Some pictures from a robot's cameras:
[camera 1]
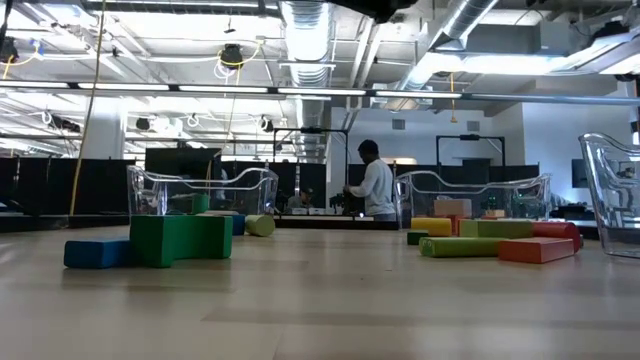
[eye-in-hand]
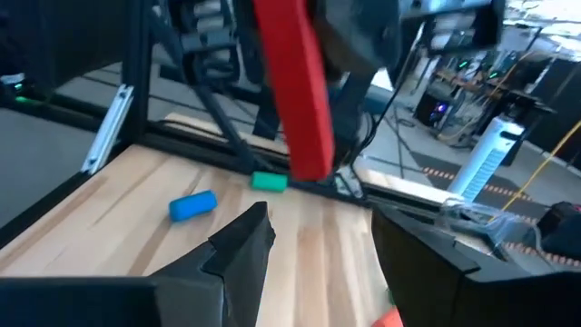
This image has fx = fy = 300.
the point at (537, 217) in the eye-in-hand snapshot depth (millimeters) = 2780
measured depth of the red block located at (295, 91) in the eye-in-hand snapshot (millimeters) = 102
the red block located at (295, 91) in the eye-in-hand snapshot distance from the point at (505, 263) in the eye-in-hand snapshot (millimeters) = 76
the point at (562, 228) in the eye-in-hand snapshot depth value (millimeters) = 2291
